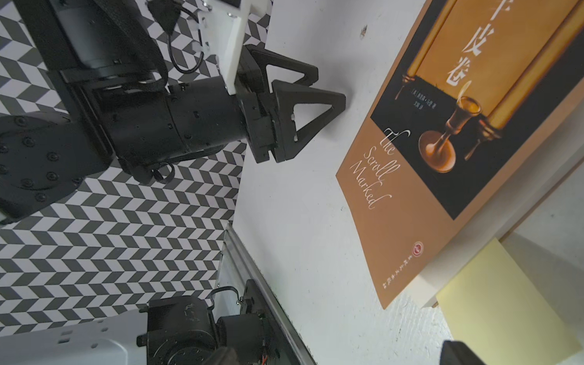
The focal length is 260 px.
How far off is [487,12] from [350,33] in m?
0.172

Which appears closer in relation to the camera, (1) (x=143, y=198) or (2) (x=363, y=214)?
(2) (x=363, y=214)

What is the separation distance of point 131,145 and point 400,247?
219 millimetres

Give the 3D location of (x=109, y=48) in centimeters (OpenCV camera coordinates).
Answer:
(-12.2, -8.3, 19.2)

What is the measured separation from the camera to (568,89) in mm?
99

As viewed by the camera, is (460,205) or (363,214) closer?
(460,205)

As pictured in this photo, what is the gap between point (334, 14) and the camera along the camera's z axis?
32.6 centimetres

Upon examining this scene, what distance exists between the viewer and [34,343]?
0.247 meters

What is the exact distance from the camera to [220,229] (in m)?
0.622

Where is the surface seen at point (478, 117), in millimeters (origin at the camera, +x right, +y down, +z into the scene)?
(95, -30, 128)

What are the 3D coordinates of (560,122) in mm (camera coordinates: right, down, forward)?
(109, -23, 100)

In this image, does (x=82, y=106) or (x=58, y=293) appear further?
(x=58, y=293)

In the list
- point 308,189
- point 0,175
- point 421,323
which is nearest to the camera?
point 421,323

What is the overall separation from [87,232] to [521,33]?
0.638m

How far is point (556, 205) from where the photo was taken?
116mm

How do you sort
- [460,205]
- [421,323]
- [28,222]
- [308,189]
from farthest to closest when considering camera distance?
[28,222] > [308,189] > [421,323] > [460,205]

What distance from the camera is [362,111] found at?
25.3cm

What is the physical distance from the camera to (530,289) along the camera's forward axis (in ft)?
0.387

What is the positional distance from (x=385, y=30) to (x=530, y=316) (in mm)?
232

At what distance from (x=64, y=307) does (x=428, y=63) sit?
2.290 feet

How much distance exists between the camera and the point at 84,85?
0.651ft

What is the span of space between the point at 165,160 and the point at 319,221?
0.163 m

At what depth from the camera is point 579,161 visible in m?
0.113
